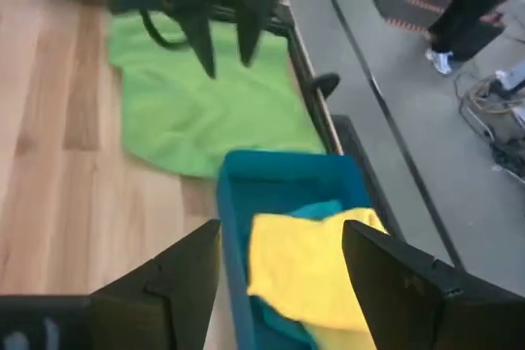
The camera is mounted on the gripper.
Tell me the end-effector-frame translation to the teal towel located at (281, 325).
right 1.8 centimeters, down 21.1 centimeters, forward 16.4 centimeters
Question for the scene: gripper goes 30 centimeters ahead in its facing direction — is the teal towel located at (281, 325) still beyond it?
no
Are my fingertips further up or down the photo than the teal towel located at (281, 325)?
up
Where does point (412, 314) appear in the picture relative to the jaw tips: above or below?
below
